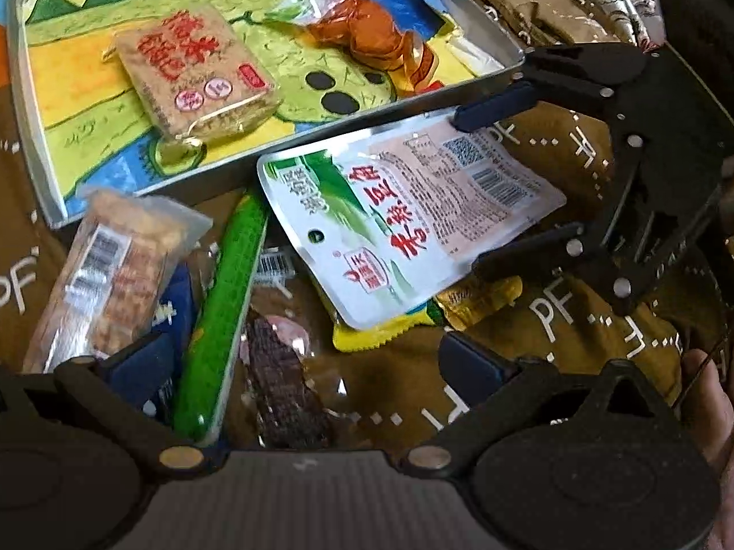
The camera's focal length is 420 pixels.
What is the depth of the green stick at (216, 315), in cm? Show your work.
True size ~ 1.6 cm
Opposite edges: (200, 312), (243, 322)
Apparent size = sqrt((243 - 200)**2 + (322 - 312)**2) = 44 px
Depth = focal length * true size / apparent size = 420 * 1.6 / 44 = 15.3 cm
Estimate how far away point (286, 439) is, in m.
0.139
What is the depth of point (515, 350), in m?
0.188
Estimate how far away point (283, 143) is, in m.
0.200
